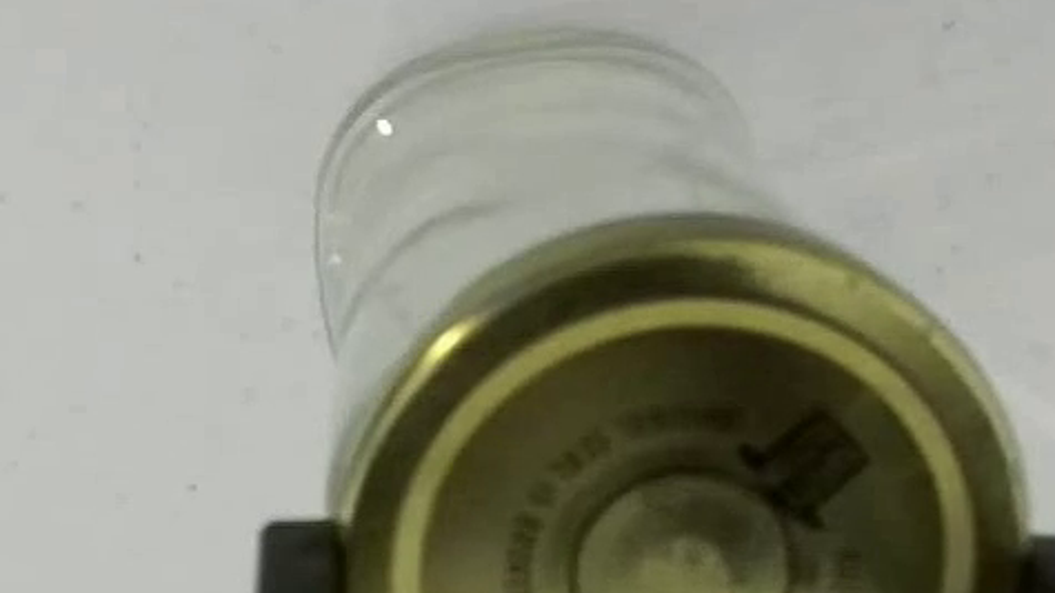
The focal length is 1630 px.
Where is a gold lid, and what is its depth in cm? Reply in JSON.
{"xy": [682, 496], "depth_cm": 15.2}
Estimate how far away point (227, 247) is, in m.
0.329
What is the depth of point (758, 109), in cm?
32.0
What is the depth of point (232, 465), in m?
0.354
